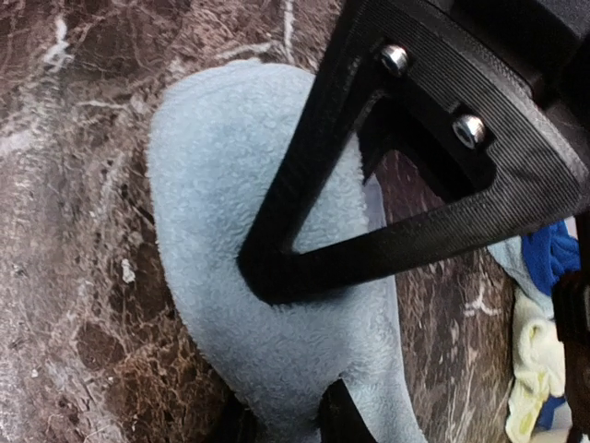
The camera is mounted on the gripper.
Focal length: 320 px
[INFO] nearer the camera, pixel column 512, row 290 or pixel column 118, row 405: pixel column 118, row 405
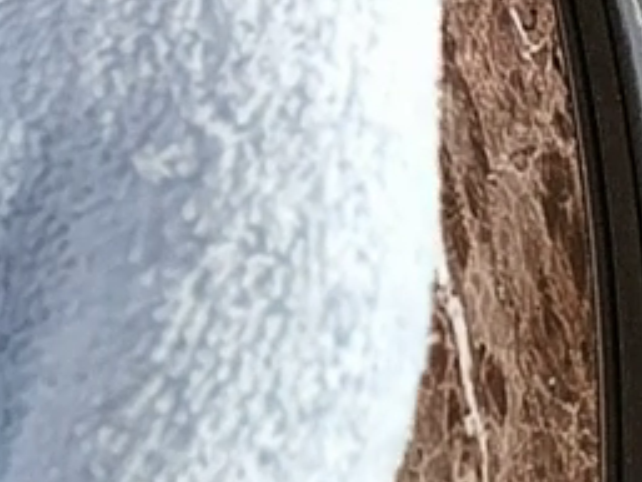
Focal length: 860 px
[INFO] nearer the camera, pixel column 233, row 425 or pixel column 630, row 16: pixel column 233, row 425
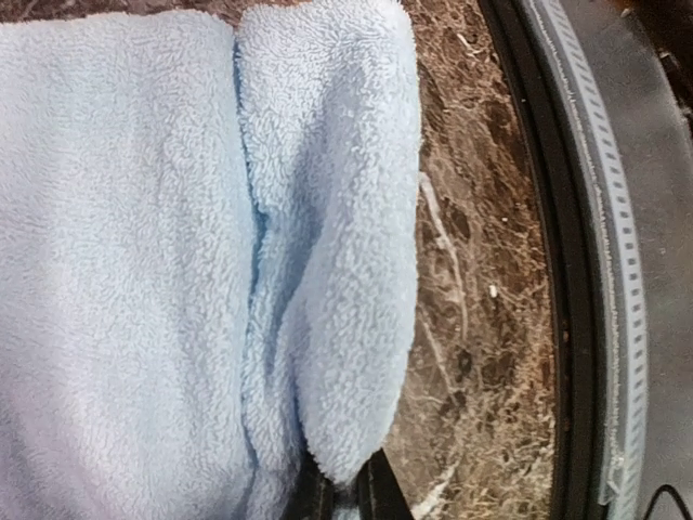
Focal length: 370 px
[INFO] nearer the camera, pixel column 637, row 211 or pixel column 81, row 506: pixel column 81, row 506
